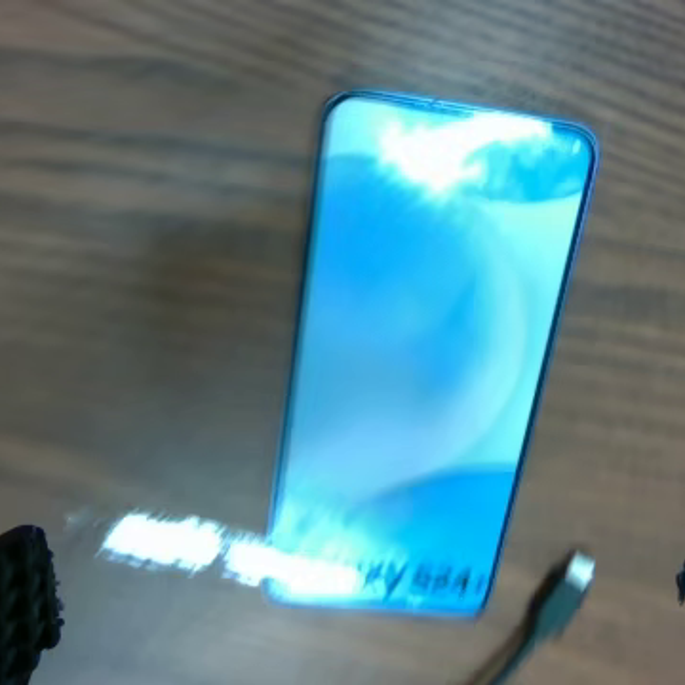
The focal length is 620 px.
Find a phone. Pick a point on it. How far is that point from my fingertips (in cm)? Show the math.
Where the fingertips would meet: at (347, 562), depth: about 9.5 cm
Phone: at (451, 181), depth: about 16.7 cm
Ahead = object depth - fingertip depth = 16.7 - 9.5 = 7.2 cm
Right of the fingertips: about 2.7 cm
Down from the fingertips: about -7.7 cm
Distance = sqrt(ahead^2 + right^2 + down^2) = sqrt(7.2^2 + 2.7^2 + (-7.7)^2) = 10.9 cm
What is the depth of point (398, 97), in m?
0.17
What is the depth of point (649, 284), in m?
0.19
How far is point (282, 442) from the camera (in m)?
0.19
